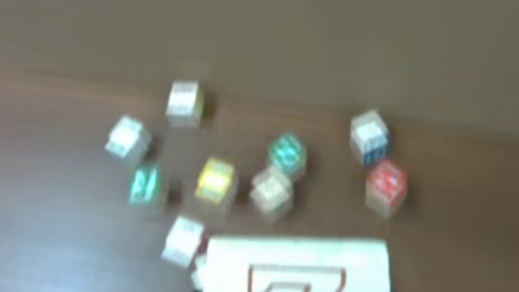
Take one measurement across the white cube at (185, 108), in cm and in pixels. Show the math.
True span ~ 5.2 cm
Endpoints: (185, 82), (185, 125)
Apparent span = 125 - 82 = 43 px
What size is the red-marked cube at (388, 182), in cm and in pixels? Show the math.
True span ~ 5.4 cm
Endpoints: (374, 211), (397, 165)
Apparent span = sqrt((397 - 374)**2 + (211 - 165)**2) = 51 px
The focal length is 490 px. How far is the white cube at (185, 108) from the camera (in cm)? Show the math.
Distance from the camera = focal length * true span / apparent span = 490 * 5.2 / 43 = 59.3 cm
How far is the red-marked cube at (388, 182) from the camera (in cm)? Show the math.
Distance from the camera = focal length * true span / apparent span = 490 * 5.4 / 51 = 51.9 cm
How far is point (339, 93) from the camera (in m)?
0.531
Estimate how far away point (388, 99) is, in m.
0.519
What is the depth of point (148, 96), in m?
0.603
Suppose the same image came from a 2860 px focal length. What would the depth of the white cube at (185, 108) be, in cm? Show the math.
Distance from the camera = focal length * true span / apparent span = 2860 * 5.2 / 43 = 345.9 cm
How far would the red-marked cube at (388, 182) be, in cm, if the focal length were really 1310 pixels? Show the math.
Distance from the camera = focal length * true span / apparent span = 1310 * 5.4 / 51 = 138.7 cm
